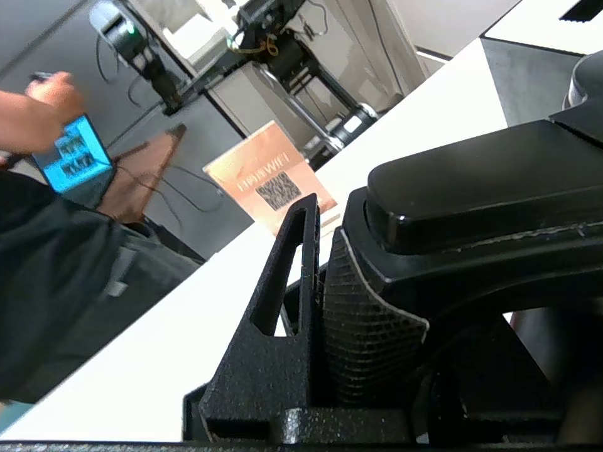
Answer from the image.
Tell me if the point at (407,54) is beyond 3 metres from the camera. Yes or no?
no
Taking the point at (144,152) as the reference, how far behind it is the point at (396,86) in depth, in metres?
0.32
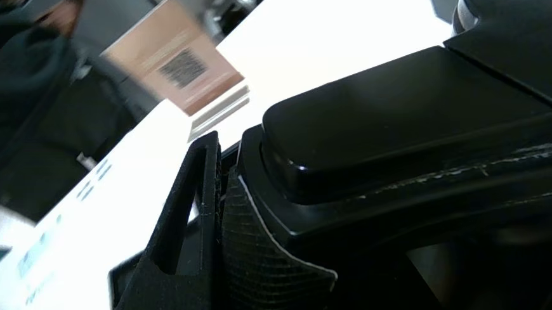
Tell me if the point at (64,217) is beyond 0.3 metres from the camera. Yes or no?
yes
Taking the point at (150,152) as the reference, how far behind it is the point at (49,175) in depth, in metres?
0.16
